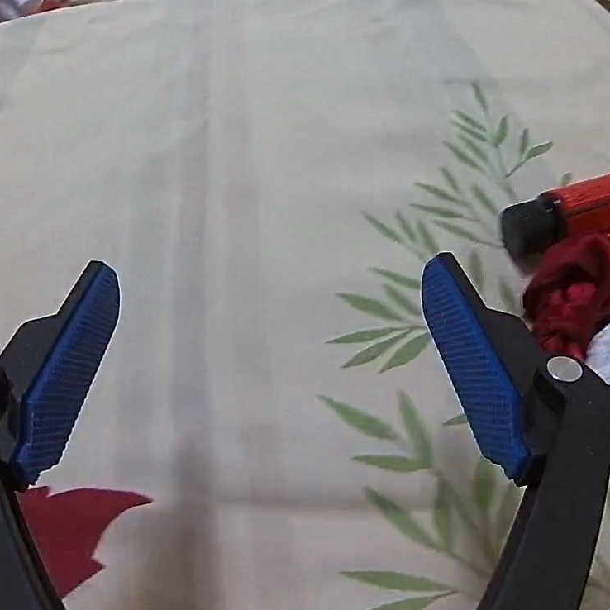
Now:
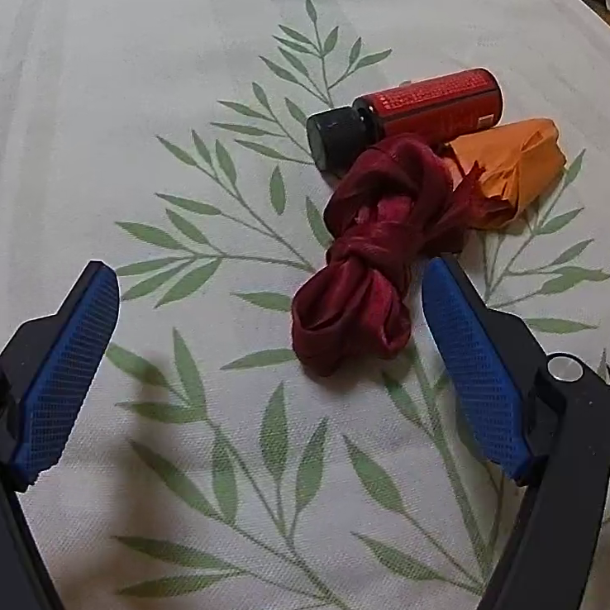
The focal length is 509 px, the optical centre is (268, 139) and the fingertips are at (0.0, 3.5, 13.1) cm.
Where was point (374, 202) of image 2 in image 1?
[565, 287]
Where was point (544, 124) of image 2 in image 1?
out of view
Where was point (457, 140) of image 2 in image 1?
out of view
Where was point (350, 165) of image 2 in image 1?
[541, 253]
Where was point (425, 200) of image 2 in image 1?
[605, 287]
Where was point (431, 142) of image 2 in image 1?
[605, 236]
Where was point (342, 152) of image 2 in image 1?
[535, 241]
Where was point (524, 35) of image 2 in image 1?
out of view
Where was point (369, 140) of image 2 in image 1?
[556, 232]
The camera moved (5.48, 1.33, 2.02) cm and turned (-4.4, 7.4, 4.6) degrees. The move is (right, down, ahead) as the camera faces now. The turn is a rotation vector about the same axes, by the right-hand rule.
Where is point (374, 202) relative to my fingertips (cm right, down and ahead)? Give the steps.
Match in image 1: (565, 287)
Lens distortion: too large to triangulate
Depth by eye: about 14.5 cm
Right of the camera = (x - centre x) * depth / focal length = (374 - 268) * 14.5 / 509 = 3.0 cm
Down from the camera = (y - centre y) * depth / focal length = (202 - 139) * 14.5 / 509 = 1.8 cm
Offset = (right, down, depth) - fingertips = (3.0, 1.8, 14.5) - (0.0, 3.5, 13.1) = (3.0, -1.7, 1.4) cm
Would closing now pinch that exact spot? no
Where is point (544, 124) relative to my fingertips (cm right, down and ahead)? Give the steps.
Match in image 1: out of view, so can't triangulate
Depth by eye: about 17.0 cm
Right of the camera: about 10.3 cm
Down from the camera: about -0.5 cm
Offset = (right, down, depth) - fingertips = (10.3, -0.5, 17.0) - (0.0, 3.5, 13.1) = (10.3, -4.0, 3.9) cm
Would closing now pinch that exact spot? no
